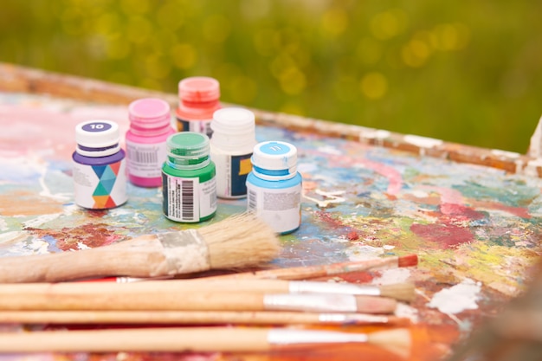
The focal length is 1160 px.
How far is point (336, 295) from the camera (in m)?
0.625
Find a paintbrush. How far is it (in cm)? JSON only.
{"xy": [326, 268], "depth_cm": 66.0}
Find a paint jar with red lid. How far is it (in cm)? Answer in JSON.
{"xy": [197, 104], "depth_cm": 78.9}
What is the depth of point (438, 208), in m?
0.751
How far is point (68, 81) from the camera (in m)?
0.965
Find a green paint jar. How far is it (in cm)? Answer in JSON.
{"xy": [189, 178], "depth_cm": 71.1}
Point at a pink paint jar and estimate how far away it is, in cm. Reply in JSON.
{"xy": [147, 140], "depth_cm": 76.7}
